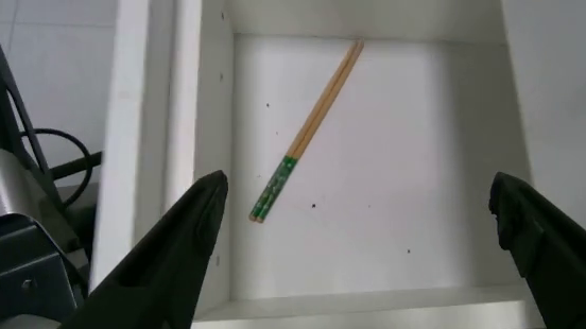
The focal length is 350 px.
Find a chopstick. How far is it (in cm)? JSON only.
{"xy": [307, 133], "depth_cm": 35.7}
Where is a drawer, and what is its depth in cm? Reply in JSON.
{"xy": [373, 263], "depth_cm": 33.2}
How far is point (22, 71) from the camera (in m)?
0.659
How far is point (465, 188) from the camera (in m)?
0.352
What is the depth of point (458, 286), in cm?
33.0
